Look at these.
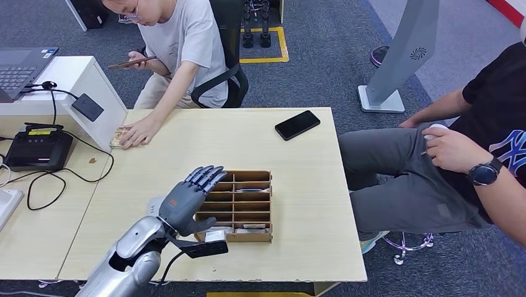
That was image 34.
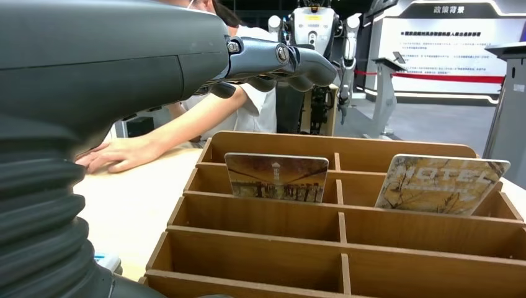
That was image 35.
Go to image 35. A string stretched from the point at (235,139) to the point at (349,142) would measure 3.8 in.
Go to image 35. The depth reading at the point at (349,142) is 8.7 in.
